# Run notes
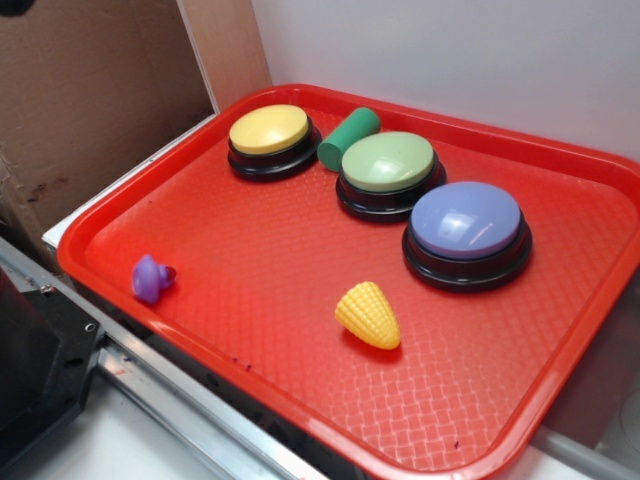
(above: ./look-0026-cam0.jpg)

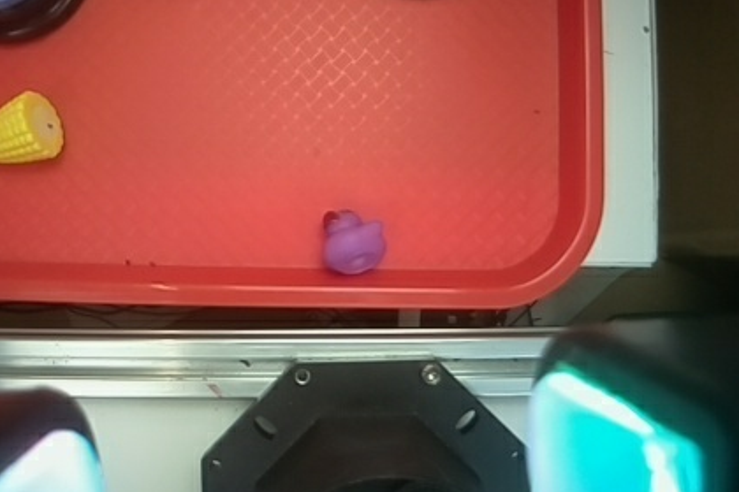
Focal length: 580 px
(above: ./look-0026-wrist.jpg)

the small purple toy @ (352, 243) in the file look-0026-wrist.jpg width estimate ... 3.0 cm.
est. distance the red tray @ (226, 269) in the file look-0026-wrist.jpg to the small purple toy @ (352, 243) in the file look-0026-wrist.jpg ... 6.6 cm.
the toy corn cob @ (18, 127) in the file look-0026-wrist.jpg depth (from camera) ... 26.2 cm.
